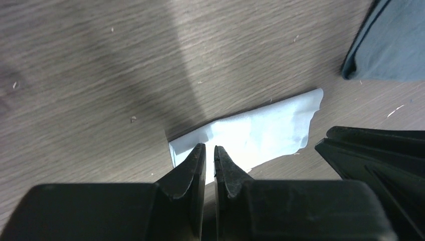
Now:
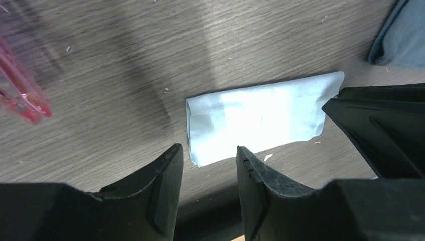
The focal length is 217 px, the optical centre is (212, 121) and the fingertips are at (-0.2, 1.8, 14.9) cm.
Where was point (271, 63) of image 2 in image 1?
[244, 83]
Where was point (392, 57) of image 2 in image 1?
[364, 72]
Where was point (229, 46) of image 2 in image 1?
[198, 70]
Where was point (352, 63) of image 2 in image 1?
[326, 78]
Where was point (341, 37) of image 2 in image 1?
[314, 55]
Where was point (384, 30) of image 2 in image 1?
[355, 47]
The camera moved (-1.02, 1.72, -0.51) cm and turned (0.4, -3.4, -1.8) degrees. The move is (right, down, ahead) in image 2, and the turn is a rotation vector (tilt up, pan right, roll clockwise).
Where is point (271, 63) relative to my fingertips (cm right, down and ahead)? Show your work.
Match in image 1: (244, 83)
Lens distortion: small
Corrected for the turn = (244, 83) rotated by (-0.4, 3.4, 1.8) degrees = (258, 85)
Shift in y = 85 − 63 = 22 px
Pixels from centre = 85 − 121 = -36 px
Depth = (focal length × move down − pixels from centre × move ahead) / shift = (217 × 1.72 − (-36) × (-0.51)) / 22 = (373.24 − 18.36) / 22 = 354.88 / 22 = 16.1 cm
Right of the camera = (x − centre x) × depth / focal length = (271 − 212) × 16.1 / 217 = 4.4 cm
Down from the camera = (y − centre y) × depth / focal length = (63 − 121) × 16.1 / 217 = -4.3 cm
From the fingertips = (right, down, depth) − fingertips = (4.4, -4.3, 16.1) − (-0.2, 1.8, 14.9) = (4.6, -6.1, 1.2) cm
Between the fingers? no
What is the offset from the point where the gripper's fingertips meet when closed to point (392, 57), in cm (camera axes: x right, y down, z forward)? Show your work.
Match in image 1: (364, 72)
Lens distortion: small
Corrected for the turn = (364, 72) rotated by (-0.4, 3.4, 1.8) degrees = (385, 77)
Shift in y = 77 − 57 = 20 px
Pixels from centre = 77 − 121 = -44 px
Depth = (focal length × move down − pixels from centre × move ahead) / shift = (217 × 1.72 − (-44) × (-0.51)) / 20 = (373.24 − 22.44) / 20 = 350.8 / 20 = 17.5 cm
Right of the camera ≈ 14.7 cm
Down from the camera ≈ -5.2 cm
From the fingertips = (right, down, depth) − fingertips = (14.7, -5.2, 17.5) − (-0.2, 1.8, 14.9) = (14.9, -7.0, 2.6) cm
Between the fingers? no
